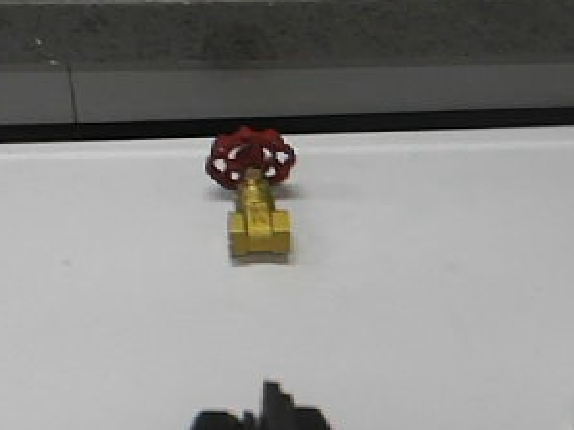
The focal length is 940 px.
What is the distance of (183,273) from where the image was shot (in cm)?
51.0

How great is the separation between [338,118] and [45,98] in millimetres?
188

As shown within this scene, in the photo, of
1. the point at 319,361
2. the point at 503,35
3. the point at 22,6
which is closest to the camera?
the point at 319,361

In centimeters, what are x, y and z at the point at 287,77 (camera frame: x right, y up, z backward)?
(0.0, 8.6, -59.4)

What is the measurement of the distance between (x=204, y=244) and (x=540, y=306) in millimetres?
185

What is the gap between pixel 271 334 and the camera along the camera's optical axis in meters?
0.477

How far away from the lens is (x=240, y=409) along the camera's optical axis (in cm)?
43.7

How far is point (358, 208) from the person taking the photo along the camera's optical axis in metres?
0.559

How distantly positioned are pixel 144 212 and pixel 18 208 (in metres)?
0.075

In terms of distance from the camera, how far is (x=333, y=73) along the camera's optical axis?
0.595m

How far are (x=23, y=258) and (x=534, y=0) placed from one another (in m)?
0.331

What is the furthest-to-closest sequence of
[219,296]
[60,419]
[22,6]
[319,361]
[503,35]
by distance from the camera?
1. [503,35]
2. [22,6]
3. [219,296]
4. [319,361]
5. [60,419]

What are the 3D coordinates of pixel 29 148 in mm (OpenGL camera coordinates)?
(-164, 42, -597)

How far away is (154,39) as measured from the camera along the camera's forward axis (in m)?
0.565

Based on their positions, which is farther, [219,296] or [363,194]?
[363,194]

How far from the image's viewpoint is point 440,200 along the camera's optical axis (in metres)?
0.566

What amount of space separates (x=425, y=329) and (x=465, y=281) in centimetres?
4.5

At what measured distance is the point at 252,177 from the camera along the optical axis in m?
0.538

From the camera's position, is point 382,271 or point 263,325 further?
point 382,271

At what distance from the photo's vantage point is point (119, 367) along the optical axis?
1.493 feet

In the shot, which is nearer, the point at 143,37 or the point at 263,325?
the point at 263,325

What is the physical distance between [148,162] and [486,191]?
0.685 feet

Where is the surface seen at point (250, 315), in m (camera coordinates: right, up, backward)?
(-0.019, -0.053, -0.487)
